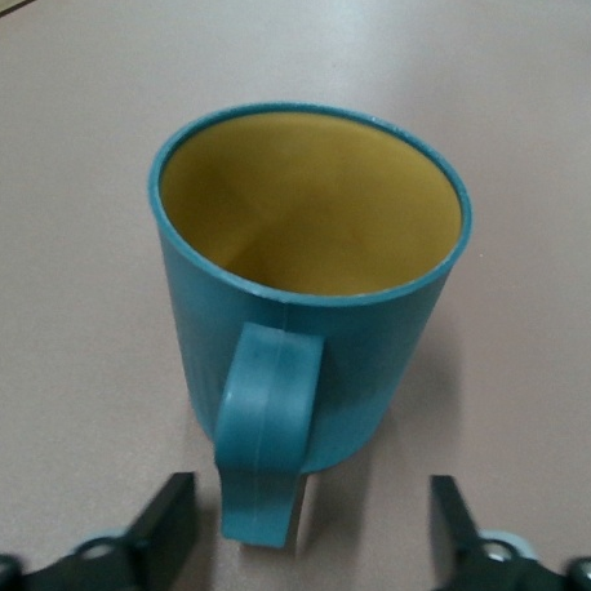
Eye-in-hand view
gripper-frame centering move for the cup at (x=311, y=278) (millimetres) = left by 4, up by 68
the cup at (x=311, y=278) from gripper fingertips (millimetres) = 82
